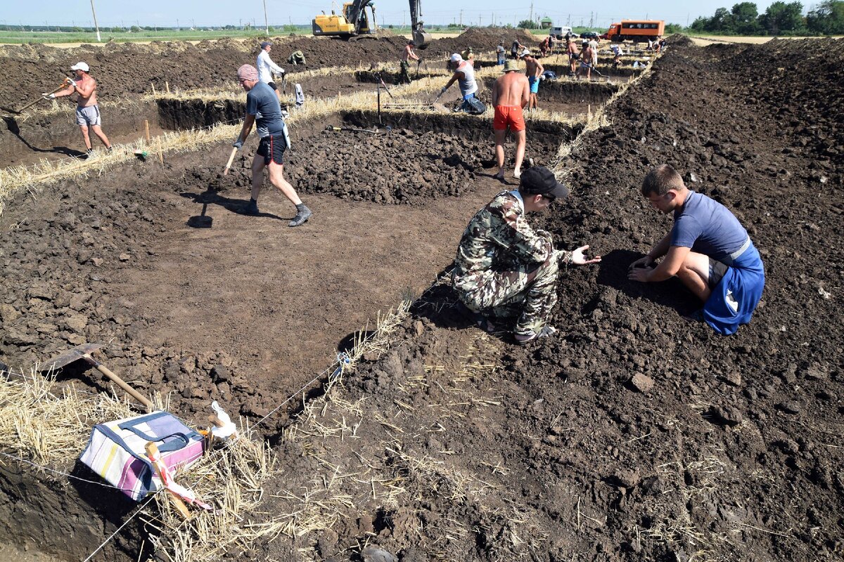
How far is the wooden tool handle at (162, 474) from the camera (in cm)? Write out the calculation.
Opposite edges: (147, 442), (186, 519)
Actual size ≈ 42.3 cm
Size in the image = √((186 - 147)² + (519 - 442)²) = 86 px
Focal length ≈ 540 px
Distance = focal length · actual size / size in the image = 540 · 42.3 / 86 = 265.6 cm
